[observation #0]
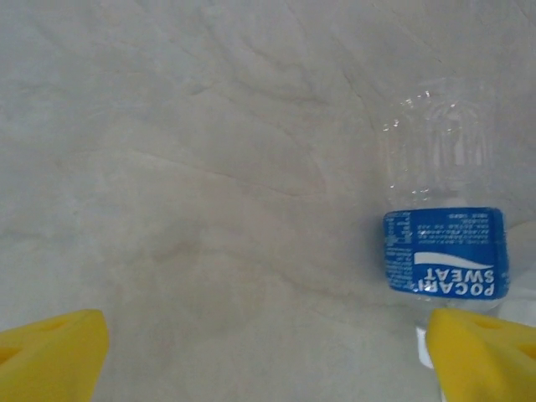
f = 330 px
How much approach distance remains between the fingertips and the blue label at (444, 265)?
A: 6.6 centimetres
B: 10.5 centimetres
A: 6.6 centimetres
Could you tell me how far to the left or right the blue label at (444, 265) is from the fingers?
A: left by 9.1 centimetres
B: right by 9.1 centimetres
B: right by 9.1 centimetres
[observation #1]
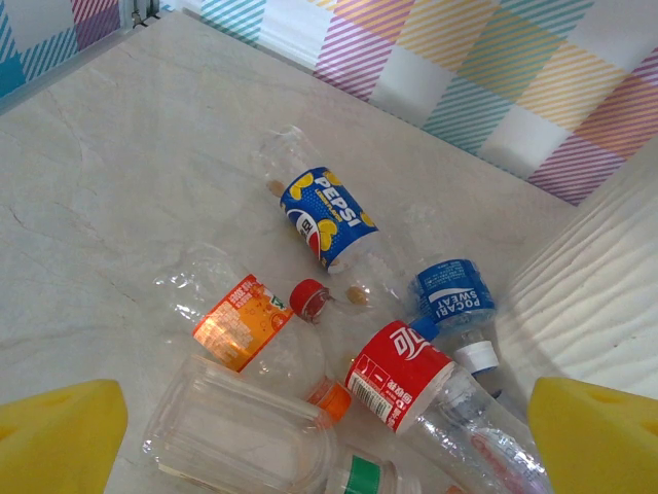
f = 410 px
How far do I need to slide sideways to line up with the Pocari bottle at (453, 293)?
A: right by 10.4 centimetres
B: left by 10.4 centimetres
A: right by 10.4 centimetres
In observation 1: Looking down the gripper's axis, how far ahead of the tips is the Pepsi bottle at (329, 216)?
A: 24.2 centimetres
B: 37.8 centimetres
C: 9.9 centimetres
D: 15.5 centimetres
A: 24.2 centimetres
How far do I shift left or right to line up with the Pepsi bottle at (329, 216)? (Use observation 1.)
right by 0.5 centimetres
